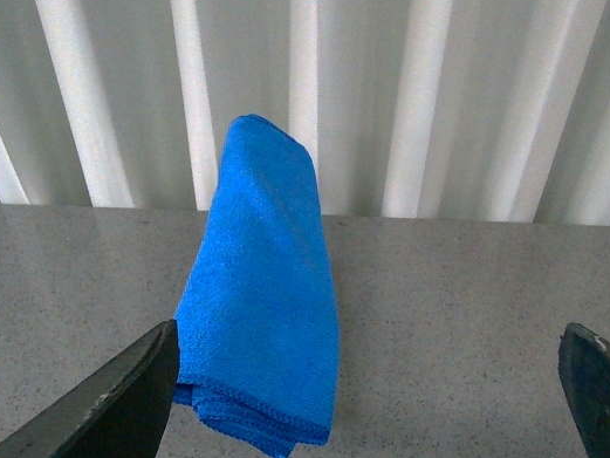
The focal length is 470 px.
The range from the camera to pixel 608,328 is 50 centimeters.
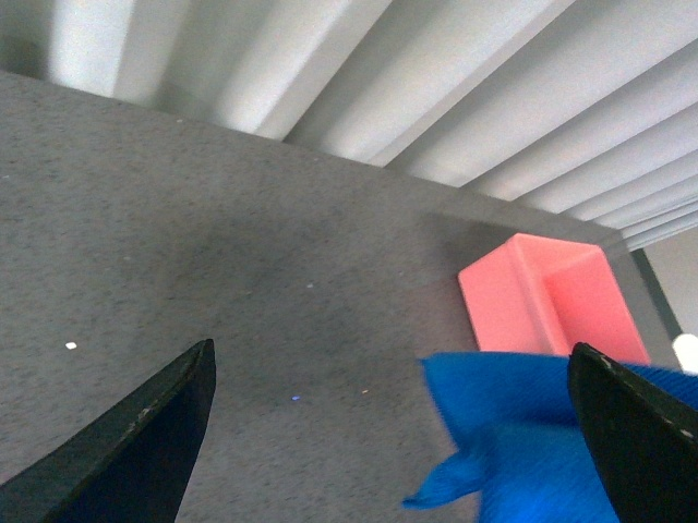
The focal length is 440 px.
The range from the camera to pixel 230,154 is 46 centimeters.
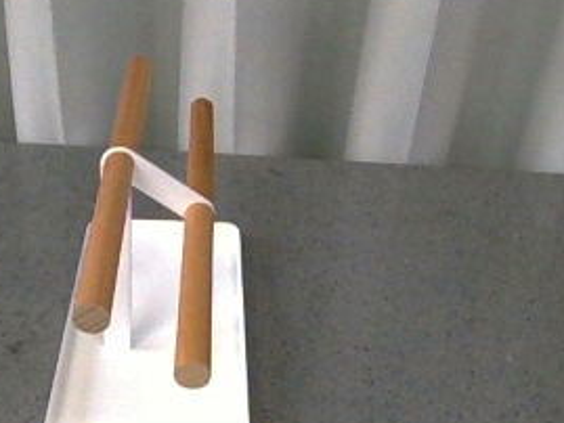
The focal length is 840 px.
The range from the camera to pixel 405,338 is 53 centimeters.
